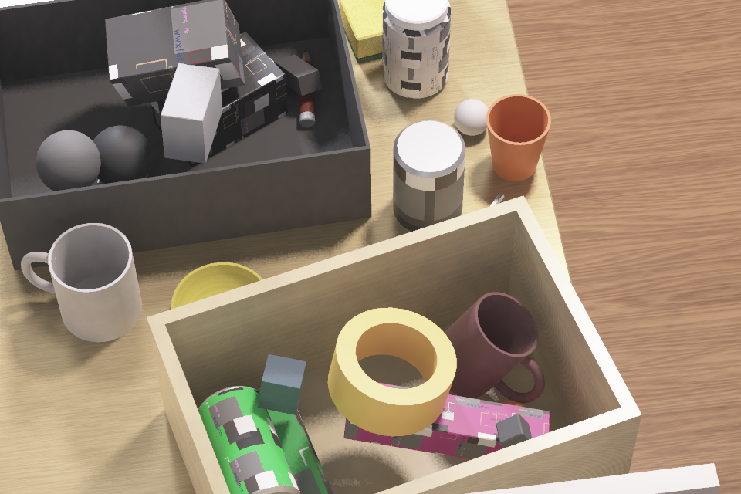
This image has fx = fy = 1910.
Question: The point at (641, 431) and the block located at (299, 75): distance? Report lengths in meters.
Answer: 0.94

Question: please estimate depth for the cup located at (517, 135)
Report lengths in meters.
Answer: 2.07

Question: As seen in the photo, which lies farther from the camera: the point at (637, 397) or the ball located at (471, 116)?
Answer: point at (637, 397)

Question: please estimate depth for the mug located at (91, 268)
Report lengths in meters.
Answer: 1.97

Question: What is the distance between the camera and the block located at (299, 75)? Report lengths in meters.
Answer: 2.08

Question: How far off is the point at (414, 50) from whoever took this picture? Report lengths in meters.
Answer: 2.05

